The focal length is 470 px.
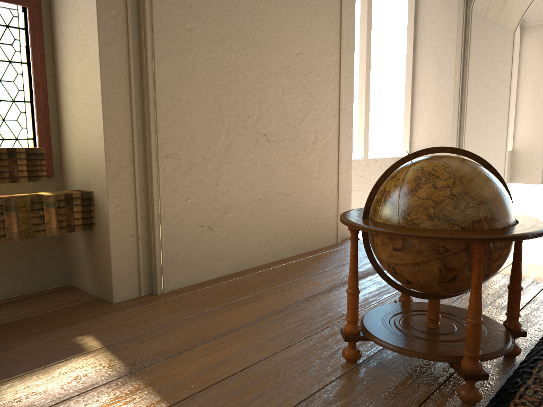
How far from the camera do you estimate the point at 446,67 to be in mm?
9808

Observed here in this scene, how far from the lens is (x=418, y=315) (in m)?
3.39

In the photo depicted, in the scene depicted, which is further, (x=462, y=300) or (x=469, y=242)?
(x=462, y=300)

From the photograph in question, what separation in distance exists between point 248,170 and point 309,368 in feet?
9.09

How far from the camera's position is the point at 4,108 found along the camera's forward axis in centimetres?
433

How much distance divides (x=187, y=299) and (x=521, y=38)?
631 inches

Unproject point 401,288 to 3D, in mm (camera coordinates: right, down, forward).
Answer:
(866, 504, 3128)

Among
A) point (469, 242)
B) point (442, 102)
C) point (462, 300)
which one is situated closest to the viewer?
point (469, 242)

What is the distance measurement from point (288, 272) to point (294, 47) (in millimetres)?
2727

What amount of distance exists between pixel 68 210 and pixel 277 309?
207cm

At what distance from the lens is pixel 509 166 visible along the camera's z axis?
16.2 meters

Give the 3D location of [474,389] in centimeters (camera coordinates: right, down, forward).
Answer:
(114, 99, 264)

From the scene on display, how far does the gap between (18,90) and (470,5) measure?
354 inches

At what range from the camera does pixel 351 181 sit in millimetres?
7175

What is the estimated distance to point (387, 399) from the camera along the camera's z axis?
272 cm

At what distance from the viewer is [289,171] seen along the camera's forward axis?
5.92 m

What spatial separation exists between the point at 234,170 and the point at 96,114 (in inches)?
62.7

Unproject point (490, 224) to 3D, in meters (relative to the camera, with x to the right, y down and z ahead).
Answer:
(1.24, 0.07, 2.66)

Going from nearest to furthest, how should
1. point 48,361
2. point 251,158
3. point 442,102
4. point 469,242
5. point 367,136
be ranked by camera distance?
point 469,242
point 48,361
point 251,158
point 367,136
point 442,102

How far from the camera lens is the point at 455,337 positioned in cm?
301

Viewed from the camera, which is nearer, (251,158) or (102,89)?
(102,89)

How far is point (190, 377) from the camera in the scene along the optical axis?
298 cm

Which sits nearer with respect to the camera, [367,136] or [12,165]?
[12,165]
